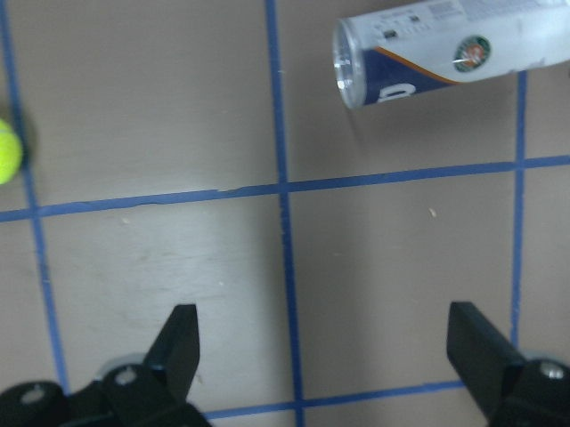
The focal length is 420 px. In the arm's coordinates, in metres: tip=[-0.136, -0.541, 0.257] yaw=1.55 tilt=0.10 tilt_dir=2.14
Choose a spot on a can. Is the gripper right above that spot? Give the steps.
Can: at (416, 48)
Going straight down, the gripper lands at: (287, 212)
Offset right in the picture ≈ 0.096 m
Offset up in the picture ≈ 0.137 m
Picture right, in the arm's axes = (cos(yaw), sin(yaw)) = (cos(1.55), sin(1.55)) = (0.021, 1.000)
Picture up, in the arm's axes = (-sin(yaw), cos(yaw)) = (-1.000, 0.021)
Move = offset right * picture right + offset up * picture up = 0.096 * (0.021, 1.000) + 0.137 * (-1.000, 0.021) = (-0.135, 0.099) m
Goal = tip + move = (-0.136, -0.541) + (-0.135, 0.099) = (-0.271, -0.442) m
Length of the move = sqrt((-0.135)^2 + 0.099^2) = 0.167 m
Lined up (within 0.02 m)? 0.167 >= 0.02, so no
